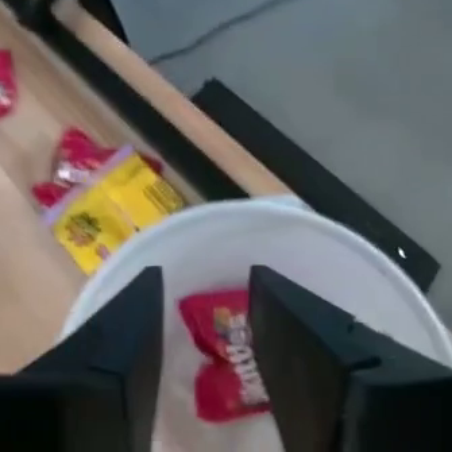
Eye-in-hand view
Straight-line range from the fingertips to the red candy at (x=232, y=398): 15 centimeters.
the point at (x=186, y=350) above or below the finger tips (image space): Below.
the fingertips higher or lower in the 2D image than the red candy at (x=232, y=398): Higher.
